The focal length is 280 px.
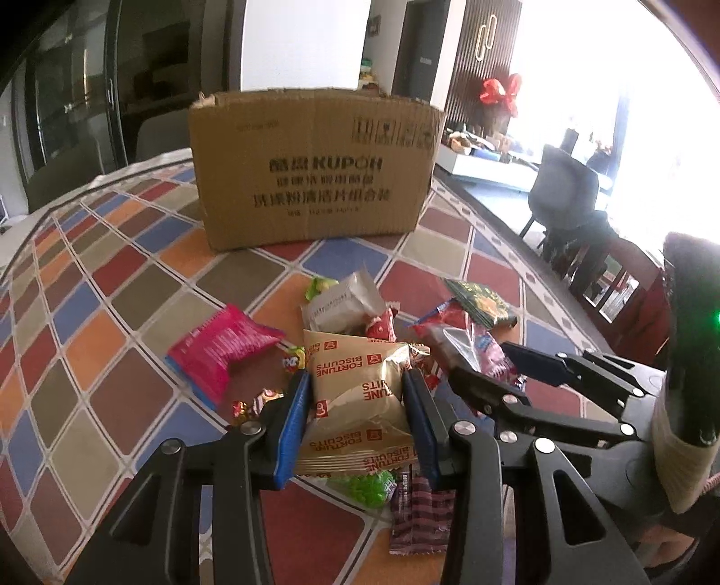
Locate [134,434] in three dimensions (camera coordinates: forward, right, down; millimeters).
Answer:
(129, -153, 89)

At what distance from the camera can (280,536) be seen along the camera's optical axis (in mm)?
110

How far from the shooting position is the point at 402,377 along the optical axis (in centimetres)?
11.3

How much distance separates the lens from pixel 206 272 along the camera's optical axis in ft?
0.78

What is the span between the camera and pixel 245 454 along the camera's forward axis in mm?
63

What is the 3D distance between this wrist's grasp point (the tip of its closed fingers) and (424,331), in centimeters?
6.0

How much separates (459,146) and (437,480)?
2440mm

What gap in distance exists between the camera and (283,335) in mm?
190

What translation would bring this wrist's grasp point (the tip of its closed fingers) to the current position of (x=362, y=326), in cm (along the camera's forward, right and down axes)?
(5.9, 0.4, -2.1)

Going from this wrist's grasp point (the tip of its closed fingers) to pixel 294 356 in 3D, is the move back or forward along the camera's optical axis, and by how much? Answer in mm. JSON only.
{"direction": "forward", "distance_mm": 37}

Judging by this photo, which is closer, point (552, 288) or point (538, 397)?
point (538, 397)

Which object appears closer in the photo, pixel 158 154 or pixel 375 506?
pixel 375 506

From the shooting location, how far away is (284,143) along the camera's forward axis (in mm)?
190

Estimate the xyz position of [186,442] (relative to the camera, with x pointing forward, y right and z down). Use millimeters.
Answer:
(137, -109, 88)

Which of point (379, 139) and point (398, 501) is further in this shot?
point (379, 139)

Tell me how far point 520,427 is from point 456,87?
2.75 metres

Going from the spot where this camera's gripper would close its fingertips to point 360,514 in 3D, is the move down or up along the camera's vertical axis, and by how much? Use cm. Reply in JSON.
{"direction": "down", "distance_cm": 8.3}

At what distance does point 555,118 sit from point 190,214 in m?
3.74

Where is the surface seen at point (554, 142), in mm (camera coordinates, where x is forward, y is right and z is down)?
(2336, 2468, -2031)

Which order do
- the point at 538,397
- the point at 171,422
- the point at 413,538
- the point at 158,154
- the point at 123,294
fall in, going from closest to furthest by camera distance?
the point at 413,538
the point at 171,422
the point at 538,397
the point at 123,294
the point at 158,154

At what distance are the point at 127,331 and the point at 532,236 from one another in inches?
99.64

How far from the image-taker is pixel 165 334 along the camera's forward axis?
0.613ft

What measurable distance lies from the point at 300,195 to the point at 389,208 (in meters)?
0.09

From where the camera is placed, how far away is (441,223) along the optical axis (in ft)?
1.14

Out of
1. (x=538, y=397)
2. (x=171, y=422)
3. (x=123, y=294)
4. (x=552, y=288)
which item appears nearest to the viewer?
(x=171, y=422)

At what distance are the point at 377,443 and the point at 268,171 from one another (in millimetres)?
214

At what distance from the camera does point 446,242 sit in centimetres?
31.5
